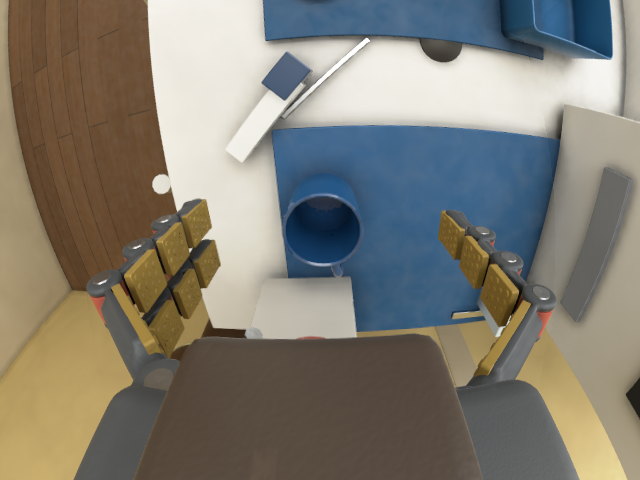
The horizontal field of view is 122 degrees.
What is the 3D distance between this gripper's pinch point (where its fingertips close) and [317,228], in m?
0.258

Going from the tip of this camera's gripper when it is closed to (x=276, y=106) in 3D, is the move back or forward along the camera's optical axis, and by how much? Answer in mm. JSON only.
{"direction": "forward", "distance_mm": 168}

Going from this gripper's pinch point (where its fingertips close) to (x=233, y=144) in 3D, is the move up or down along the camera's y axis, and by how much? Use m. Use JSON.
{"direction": "up", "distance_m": 0.116}

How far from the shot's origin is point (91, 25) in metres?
0.884

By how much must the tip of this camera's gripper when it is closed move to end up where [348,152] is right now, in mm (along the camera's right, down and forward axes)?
(34, -107, 210)

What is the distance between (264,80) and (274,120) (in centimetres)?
5.2

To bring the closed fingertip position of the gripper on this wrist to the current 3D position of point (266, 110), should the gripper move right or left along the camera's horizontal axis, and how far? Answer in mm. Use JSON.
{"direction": "left", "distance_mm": 69}

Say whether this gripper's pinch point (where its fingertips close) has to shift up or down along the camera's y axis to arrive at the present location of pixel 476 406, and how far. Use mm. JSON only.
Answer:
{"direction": "down", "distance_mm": 36}

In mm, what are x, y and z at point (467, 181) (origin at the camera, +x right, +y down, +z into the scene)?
(212, -84, 391)

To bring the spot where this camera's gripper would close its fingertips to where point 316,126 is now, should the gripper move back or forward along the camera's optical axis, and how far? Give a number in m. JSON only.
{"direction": "forward", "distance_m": 0.213}

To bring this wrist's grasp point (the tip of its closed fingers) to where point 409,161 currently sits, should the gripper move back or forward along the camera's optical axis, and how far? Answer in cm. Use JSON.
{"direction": "forward", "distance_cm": 21.3}

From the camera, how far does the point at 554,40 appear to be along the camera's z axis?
0.767 feet

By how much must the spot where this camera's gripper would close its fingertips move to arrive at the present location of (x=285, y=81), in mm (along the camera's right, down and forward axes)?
(-44, -179, 149)

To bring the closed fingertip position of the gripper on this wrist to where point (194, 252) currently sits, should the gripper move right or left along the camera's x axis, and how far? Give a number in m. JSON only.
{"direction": "left", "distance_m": 0.073}

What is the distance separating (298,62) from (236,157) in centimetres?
14.5

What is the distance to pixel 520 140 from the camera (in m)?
0.355

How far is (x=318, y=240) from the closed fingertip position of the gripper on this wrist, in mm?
233

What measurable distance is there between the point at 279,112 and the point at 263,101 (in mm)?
24

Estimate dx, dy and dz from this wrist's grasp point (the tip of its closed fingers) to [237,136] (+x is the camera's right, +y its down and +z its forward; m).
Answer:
(-0.108, -0.125, 0.189)

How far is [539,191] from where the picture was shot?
1.279 feet
